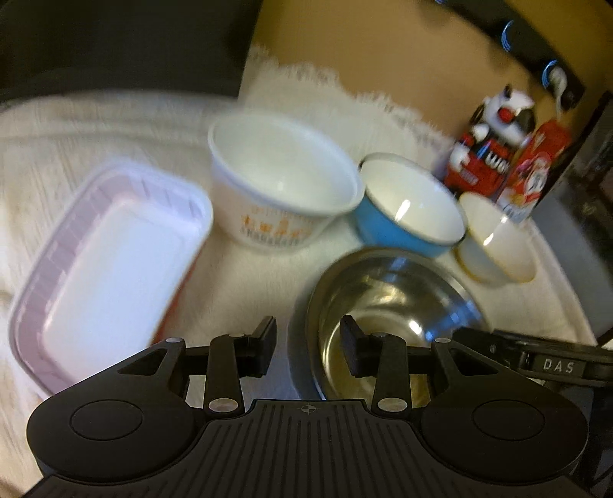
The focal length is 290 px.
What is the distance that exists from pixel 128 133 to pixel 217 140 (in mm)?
125

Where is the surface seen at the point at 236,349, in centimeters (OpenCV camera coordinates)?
(-2.5, 3.3, 9.5)

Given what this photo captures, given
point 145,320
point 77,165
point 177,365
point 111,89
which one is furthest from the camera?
point 111,89

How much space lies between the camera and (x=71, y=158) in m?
0.207

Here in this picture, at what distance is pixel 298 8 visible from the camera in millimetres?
301

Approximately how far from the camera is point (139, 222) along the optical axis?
7.96 inches

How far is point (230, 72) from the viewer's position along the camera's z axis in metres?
0.262

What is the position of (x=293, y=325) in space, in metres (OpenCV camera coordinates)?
(-0.012, 0.057, 0.229)

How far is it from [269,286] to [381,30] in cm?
39.9

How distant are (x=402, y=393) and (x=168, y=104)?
369 millimetres

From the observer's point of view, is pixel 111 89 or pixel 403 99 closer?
pixel 111 89

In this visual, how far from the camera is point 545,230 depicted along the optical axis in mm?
473

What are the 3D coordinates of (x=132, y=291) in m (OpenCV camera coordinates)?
(-0.129, 0.028, 0.185)

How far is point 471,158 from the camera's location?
38.7cm

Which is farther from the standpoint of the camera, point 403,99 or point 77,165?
point 403,99

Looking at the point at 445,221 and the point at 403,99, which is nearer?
the point at 445,221

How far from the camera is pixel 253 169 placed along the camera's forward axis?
1.044 feet

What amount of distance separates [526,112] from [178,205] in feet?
1.557

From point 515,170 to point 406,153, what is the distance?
0.191 meters

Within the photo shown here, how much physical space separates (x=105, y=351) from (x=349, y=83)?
464 mm

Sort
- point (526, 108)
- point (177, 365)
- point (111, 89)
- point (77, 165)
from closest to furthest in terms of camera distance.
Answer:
point (177, 365) → point (77, 165) → point (111, 89) → point (526, 108)

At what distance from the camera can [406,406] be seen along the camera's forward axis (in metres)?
0.059

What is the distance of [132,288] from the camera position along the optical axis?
18.5cm
